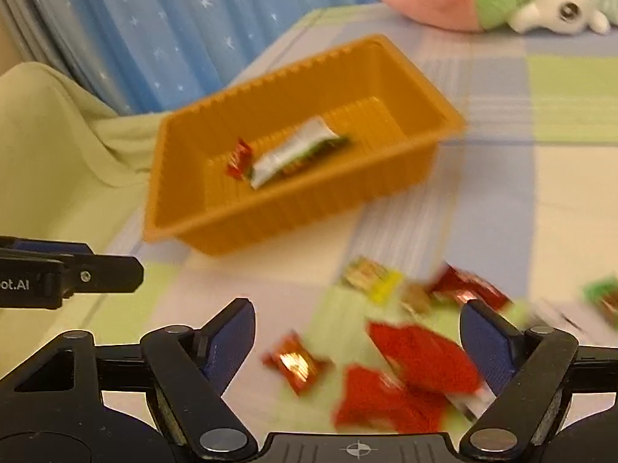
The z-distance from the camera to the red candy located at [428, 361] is 9 inches.
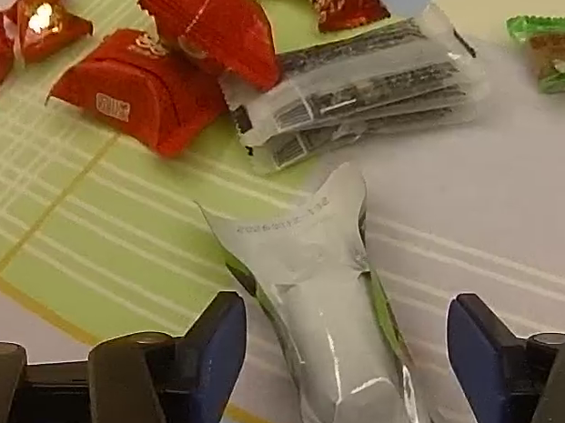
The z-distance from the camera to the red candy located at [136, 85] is 9 inches.
